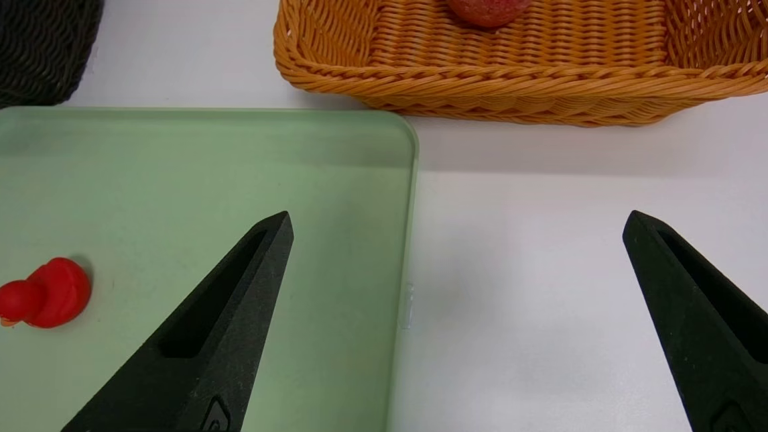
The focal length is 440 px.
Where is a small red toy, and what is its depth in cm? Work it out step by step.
Pixel: (44, 299)
Edges: (31, 275), (57, 325)
Span in the image = √((57 − 31)² + (325 − 275)²) = 56 px
Real span ≈ 3.9 cm
Depth = focal length × real span ÷ span in the image = 440 × 3.9 ÷ 56 = 30.6 cm
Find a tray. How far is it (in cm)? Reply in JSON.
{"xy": [131, 190], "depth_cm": 34.5}
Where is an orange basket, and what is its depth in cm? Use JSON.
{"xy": [592, 45], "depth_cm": 32.5}
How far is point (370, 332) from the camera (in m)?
0.291
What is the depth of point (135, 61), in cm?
38.8
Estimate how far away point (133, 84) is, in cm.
38.0
